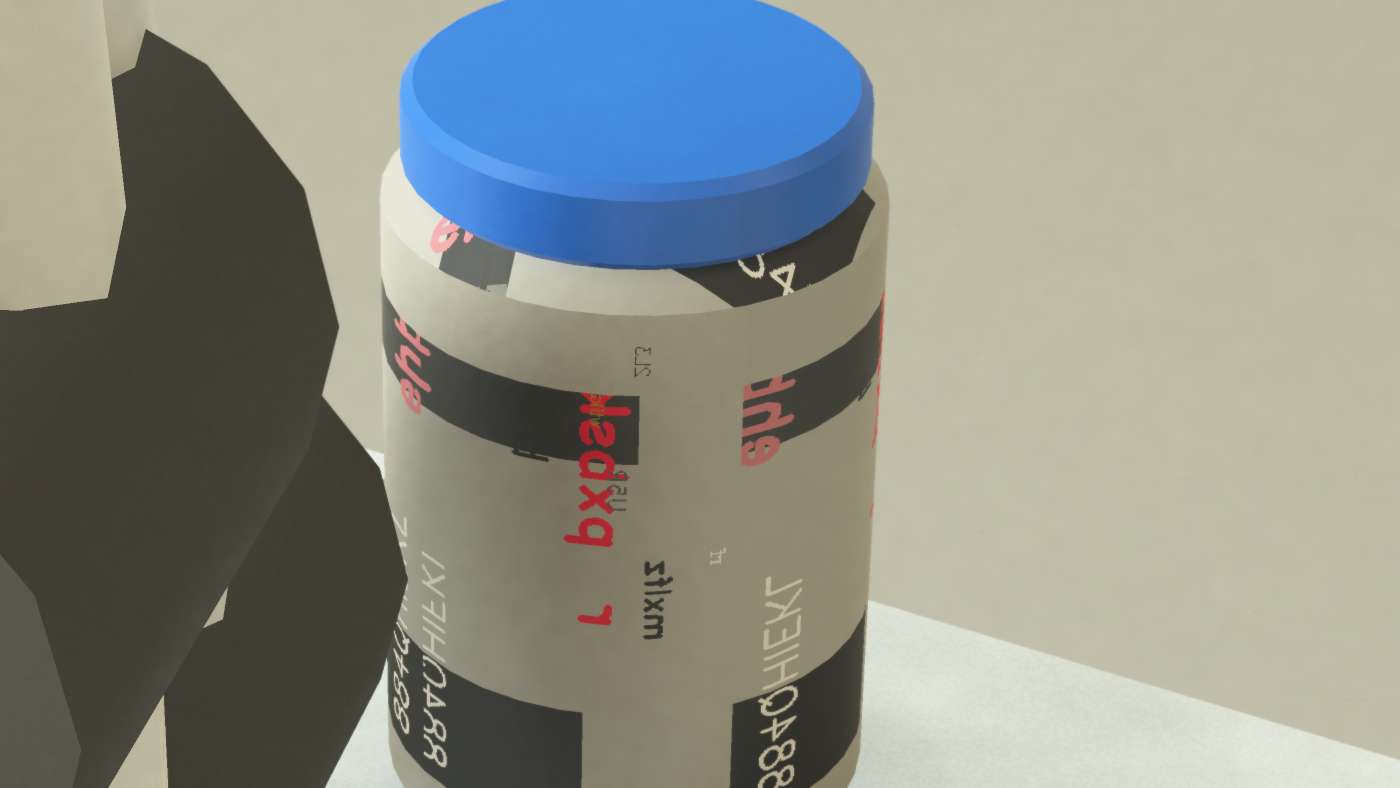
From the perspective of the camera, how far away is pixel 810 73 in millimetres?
673

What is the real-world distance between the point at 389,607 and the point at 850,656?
11.3 centimetres

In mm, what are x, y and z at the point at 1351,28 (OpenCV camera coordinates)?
(461, -259, 2985)

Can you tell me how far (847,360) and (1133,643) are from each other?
1.656 metres

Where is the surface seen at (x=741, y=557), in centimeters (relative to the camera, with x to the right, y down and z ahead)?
(0.7, 2.6, 67.2)

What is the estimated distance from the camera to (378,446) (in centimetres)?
246.4

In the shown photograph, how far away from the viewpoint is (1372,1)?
302.4cm

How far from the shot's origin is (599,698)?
681mm

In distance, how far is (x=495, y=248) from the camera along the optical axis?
0.652 m

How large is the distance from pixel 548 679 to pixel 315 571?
95mm

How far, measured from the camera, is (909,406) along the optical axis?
8.263ft

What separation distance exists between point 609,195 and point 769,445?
52 millimetres

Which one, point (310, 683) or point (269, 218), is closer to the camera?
point (269, 218)

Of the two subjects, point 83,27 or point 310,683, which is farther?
point 310,683

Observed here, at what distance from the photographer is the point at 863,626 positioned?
2.337 feet

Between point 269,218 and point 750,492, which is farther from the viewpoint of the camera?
point 750,492

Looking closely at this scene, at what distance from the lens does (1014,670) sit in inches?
30.12
